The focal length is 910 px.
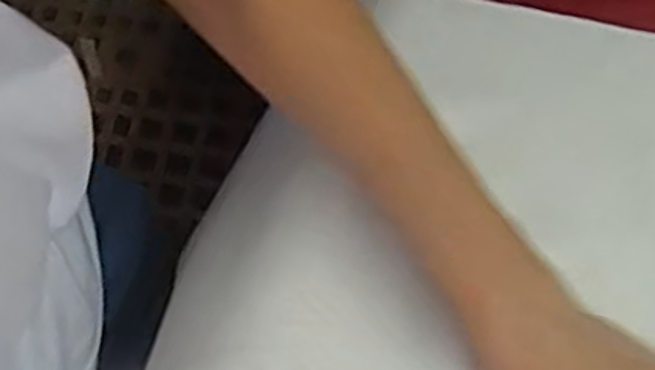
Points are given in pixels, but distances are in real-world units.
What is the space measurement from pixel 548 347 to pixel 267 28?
17.4cm

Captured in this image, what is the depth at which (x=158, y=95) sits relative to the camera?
124.7cm

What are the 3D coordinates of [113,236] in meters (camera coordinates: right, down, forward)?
(-0.120, 0.029, 0.537)

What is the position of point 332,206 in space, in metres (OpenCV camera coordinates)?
(0.003, 0.009, 0.392)

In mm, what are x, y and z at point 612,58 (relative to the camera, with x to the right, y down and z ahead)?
(150, -67, 463)

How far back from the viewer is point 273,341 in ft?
1.304

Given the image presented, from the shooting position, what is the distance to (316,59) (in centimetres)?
37.3

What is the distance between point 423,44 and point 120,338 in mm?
236

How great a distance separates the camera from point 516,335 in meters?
0.370

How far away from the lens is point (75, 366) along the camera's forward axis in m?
0.489

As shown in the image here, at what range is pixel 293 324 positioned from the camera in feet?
1.300

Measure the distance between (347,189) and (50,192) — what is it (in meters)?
0.118

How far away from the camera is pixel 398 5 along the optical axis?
47.7cm

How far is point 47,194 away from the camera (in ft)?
1.210

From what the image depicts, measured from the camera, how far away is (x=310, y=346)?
39.4cm

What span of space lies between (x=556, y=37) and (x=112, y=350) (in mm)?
298

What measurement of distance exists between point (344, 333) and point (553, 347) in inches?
3.51
